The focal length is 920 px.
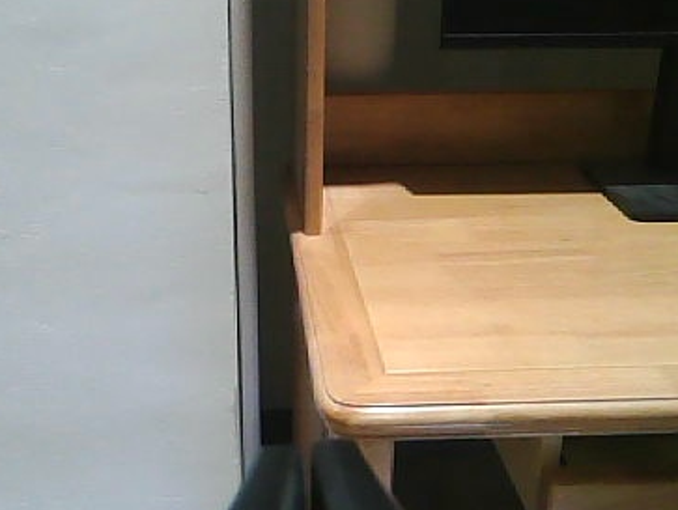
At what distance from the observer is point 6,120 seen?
0.760 m

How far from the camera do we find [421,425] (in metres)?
0.561

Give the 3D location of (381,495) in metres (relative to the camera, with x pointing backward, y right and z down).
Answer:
(-0.100, 0.005, 0.026)

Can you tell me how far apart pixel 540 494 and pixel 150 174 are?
41.1 centimetres

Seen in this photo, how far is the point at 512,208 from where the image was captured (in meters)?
0.911

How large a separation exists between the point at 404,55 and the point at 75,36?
1.406 ft

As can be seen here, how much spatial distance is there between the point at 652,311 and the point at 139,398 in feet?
1.514

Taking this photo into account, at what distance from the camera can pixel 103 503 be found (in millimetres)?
900

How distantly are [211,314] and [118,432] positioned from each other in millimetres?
152

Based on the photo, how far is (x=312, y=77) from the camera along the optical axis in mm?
784

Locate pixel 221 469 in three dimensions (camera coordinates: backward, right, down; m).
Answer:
(-0.902, -0.115, 0.211)

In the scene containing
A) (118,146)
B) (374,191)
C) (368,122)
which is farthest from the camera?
(368,122)

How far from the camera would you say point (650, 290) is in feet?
2.402

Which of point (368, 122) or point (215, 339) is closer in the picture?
point (215, 339)

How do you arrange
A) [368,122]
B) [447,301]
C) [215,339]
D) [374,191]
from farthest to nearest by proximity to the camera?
1. [368,122]
2. [374,191]
3. [215,339]
4. [447,301]

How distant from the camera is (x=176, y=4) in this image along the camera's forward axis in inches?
29.22

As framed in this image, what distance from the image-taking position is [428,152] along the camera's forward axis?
1047mm

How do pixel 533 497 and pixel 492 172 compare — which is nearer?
pixel 533 497

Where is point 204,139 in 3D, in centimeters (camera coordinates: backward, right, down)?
(-78.4, -11.4, -9.8)

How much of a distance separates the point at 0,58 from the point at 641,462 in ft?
1.864

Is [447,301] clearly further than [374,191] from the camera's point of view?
No

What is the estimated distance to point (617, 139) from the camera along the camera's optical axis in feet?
3.484

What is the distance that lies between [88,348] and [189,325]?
0.311 ft
